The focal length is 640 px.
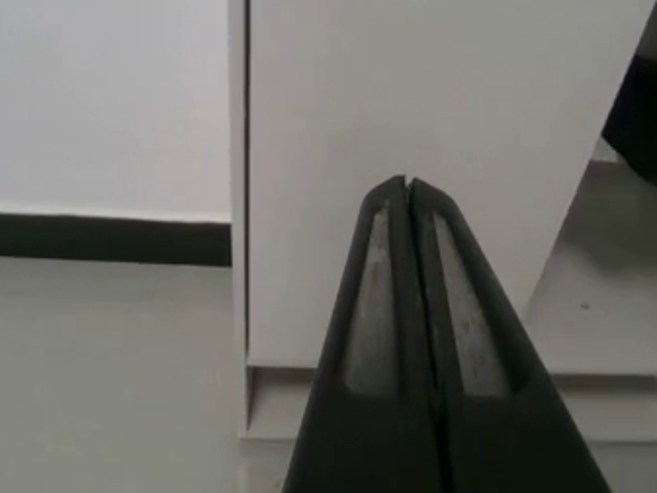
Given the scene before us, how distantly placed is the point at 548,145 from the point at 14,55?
2.051 feet

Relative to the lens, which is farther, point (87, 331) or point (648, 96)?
point (87, 331)

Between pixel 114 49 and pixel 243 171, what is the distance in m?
0.37

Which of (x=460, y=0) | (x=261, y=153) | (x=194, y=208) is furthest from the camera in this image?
(x=194, y=208)

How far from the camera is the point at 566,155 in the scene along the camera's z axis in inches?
19.77

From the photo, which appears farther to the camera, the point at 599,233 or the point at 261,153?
the point at 599,233

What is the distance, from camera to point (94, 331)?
0.89 meters

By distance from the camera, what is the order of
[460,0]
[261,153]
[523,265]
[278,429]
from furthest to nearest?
[278,429] > [523,265] > [261,153] > [460,0]

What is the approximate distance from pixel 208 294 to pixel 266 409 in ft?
0.74

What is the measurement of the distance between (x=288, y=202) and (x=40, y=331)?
52.8 cm

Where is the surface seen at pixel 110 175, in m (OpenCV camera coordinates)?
(-0.297, -0.098, 0.878)

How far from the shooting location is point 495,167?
50.6 centimetres

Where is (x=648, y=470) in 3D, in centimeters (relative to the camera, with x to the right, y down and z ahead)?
(41.2, 28.9, 80.9)

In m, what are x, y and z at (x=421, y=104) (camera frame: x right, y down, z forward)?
(0.069, -0.105, 0.466)

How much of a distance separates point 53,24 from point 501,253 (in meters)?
0.57

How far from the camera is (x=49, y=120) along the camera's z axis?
0.82m

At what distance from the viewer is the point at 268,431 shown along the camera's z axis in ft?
2.55

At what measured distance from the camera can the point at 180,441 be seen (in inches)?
31.00

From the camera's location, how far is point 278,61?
1.431 ft

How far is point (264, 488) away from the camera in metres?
0.75

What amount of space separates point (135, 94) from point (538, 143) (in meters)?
0.52

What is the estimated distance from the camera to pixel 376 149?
0.49 m
